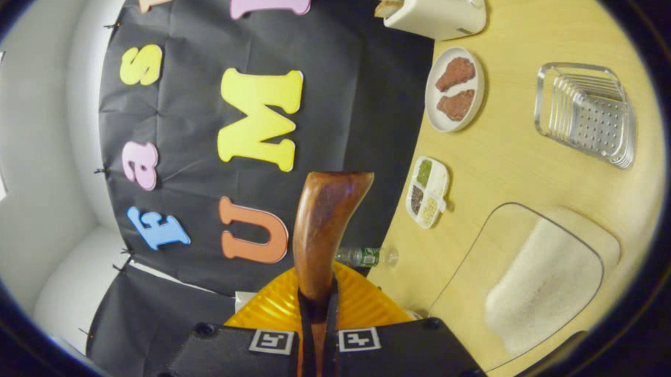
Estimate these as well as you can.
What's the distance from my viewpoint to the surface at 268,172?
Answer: 80.4 cm
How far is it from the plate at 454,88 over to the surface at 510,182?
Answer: 27.8 cm
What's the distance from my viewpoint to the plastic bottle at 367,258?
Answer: 64.0 cm
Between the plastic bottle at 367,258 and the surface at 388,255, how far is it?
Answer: 6.4 cm
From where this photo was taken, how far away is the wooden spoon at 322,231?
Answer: 9.4 cm
